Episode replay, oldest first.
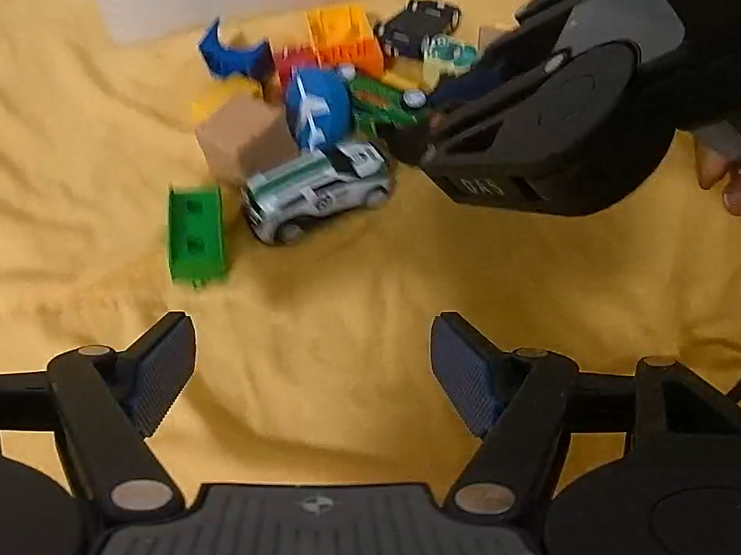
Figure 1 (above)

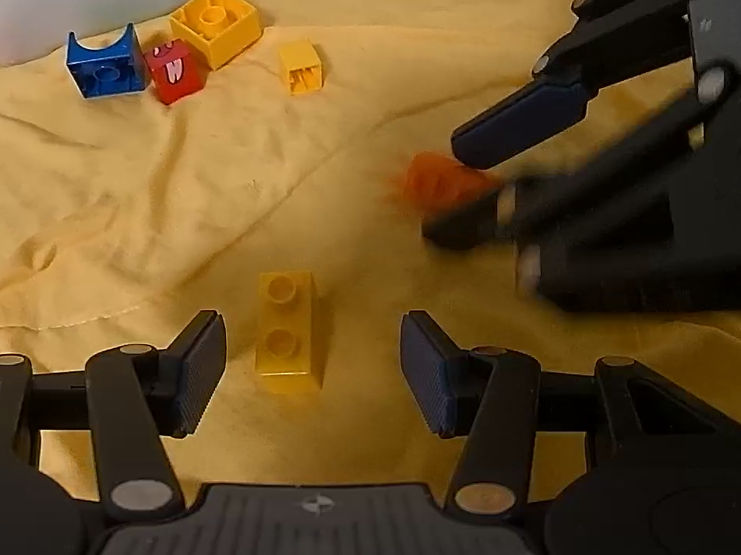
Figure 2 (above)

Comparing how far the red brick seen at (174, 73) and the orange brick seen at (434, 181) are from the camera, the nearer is the orange brick.
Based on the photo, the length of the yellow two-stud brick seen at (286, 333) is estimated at 0.037 m.
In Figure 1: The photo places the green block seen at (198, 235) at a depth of 0.233 m.
